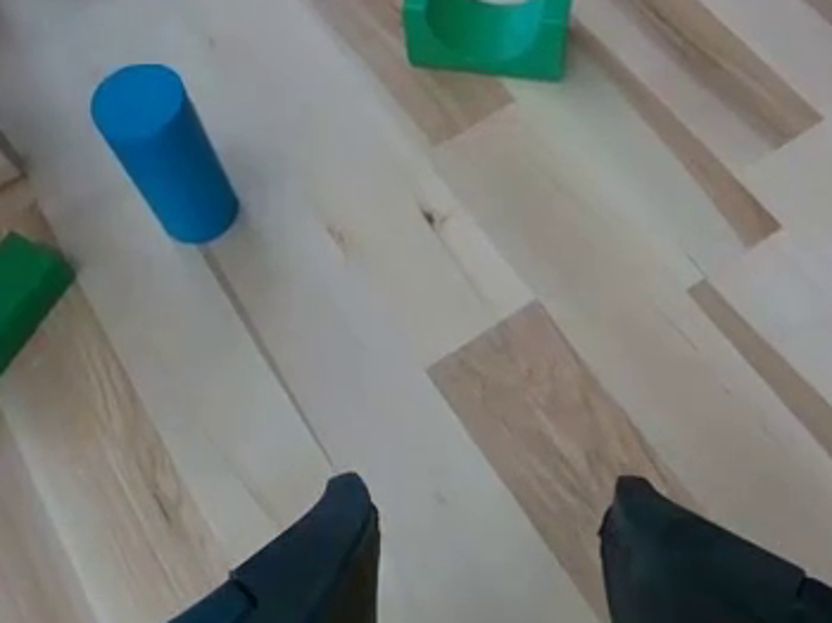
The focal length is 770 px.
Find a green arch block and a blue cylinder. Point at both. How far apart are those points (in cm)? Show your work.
Green arch block: at (469, 34), depth ≈ 29.4 cm
Blue cylinder: at (148, 120), depth ≈ 23.0 cm
Gap across the image ≈ 11.5 cm
Depth gap = 29.4 - 23.0 = 6.4 cm
Total distance = √(gap across the image² + depth gap²) = √(11.5² + 6.4²) = 13.2 cm
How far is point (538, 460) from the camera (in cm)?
24.7
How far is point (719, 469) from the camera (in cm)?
24.1
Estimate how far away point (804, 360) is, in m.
0.251
